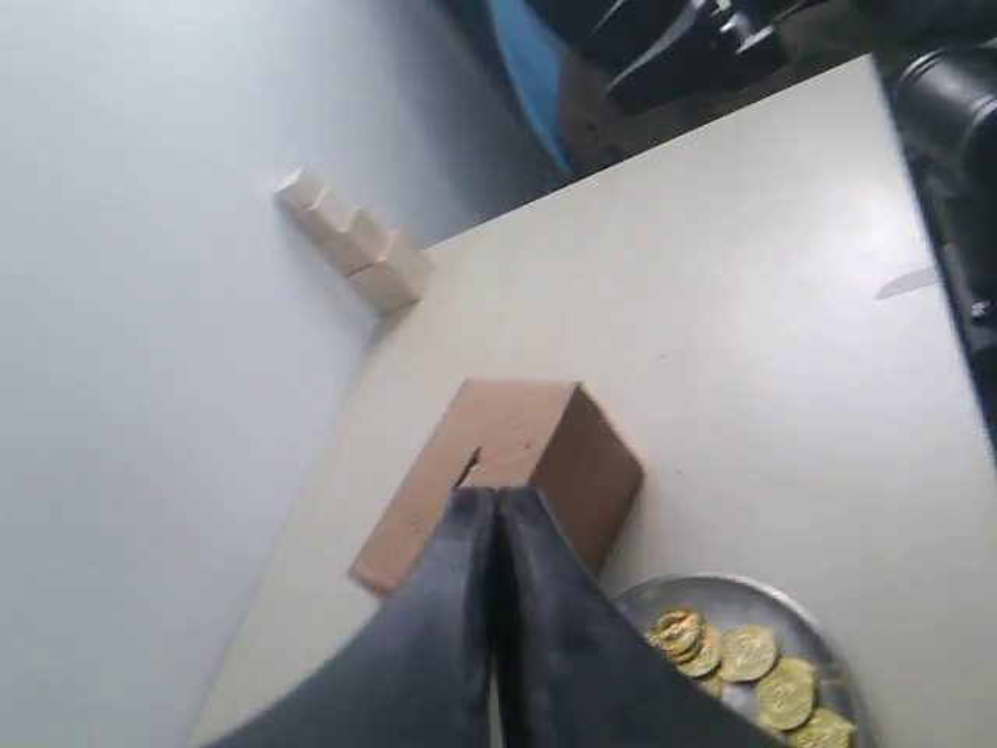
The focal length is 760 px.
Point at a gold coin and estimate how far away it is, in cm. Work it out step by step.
Pixel: (750, 650)
Edge pixels: (722, 653), (776, 653)
Apparent size = 776 - 722 = 54 px
True size ≈ 3.2 cm
Depth = focal length * true size / apparent size = 760 * 3.2 / 54 = 45.0 cm
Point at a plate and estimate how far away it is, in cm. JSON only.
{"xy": [728, 600], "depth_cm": 48.3}
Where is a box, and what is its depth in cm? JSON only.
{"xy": [507, 432], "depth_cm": 57.4}
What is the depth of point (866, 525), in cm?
47.4
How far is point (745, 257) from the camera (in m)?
0.714
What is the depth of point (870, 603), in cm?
44.2
